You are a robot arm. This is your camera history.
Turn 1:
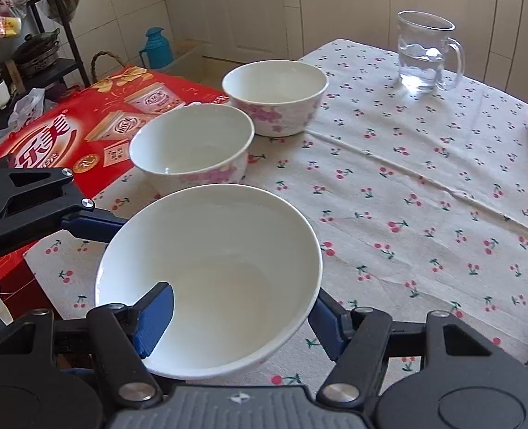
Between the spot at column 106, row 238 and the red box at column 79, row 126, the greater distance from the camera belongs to the red box at column 79, row 126.
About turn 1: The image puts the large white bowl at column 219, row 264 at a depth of 17.7 cm.
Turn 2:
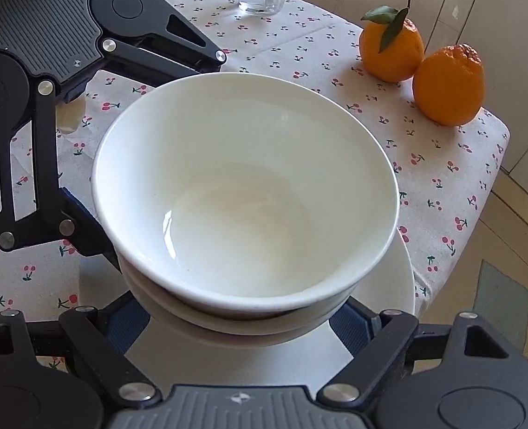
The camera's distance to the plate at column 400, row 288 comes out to 18.8 cm.
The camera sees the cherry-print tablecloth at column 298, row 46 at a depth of 38.5 cm.
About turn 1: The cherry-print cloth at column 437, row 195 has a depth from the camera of 28.9 cm.
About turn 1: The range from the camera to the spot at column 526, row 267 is 22.7 cm.
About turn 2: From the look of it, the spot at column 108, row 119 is 28.6 cm from the camera.
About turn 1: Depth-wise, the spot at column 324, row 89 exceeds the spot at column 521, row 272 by 9.6 cm.
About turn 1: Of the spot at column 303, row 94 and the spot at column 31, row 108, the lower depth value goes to the spot at column 303, row 94.
